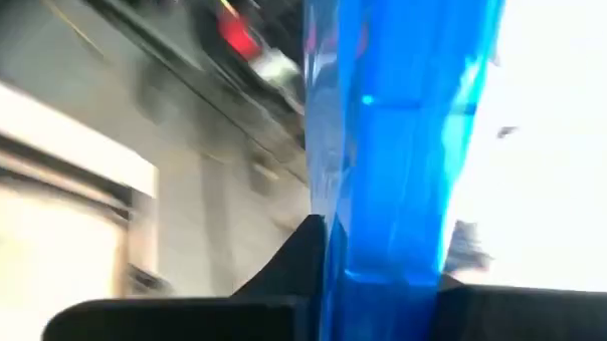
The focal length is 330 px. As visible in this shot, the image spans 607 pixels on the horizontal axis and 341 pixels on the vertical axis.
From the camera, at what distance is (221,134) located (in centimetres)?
321.1

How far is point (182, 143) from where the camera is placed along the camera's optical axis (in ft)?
8.40

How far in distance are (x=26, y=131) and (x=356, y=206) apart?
0.66 meters

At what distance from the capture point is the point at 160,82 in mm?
2726

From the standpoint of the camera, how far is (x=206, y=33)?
2572 millimetres

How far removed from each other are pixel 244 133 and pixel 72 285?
3.27 metres

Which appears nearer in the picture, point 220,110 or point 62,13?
point 62,13

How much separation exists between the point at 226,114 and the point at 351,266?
3579 millimetres

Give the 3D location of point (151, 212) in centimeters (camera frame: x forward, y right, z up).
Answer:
(67.3, -31.7, -8.7)

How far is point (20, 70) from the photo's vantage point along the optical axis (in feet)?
5.34

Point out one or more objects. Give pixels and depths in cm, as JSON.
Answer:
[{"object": "case", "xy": [397, 139], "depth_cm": 5.4}]

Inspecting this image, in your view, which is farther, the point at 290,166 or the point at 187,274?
the point at 290,166

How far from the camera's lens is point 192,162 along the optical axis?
2555 mm

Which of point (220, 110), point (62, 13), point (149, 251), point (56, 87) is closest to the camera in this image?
point (149, 251)

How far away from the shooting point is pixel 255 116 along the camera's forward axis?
3.56 m

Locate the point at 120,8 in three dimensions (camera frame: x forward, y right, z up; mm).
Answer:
(2714, -1542, 1363)

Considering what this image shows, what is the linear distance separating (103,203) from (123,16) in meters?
2.73

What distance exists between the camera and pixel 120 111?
2.12m
